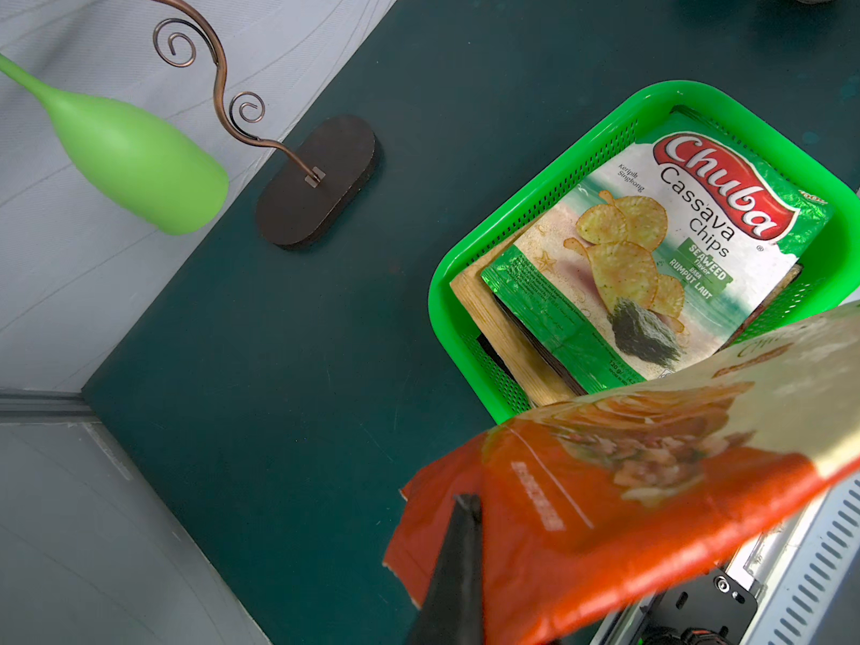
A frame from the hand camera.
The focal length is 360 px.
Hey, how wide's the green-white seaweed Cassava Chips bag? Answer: Measured across, the green-white seaweed Cassava Chips bag comes to 7.2 inches.
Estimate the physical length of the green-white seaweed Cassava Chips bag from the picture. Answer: The span of the green-white seaweed Cassava Chips bag along its longest direction is 10.7 inches.
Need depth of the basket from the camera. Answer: The z-distance from the camera to the basket is 12.7 inches.
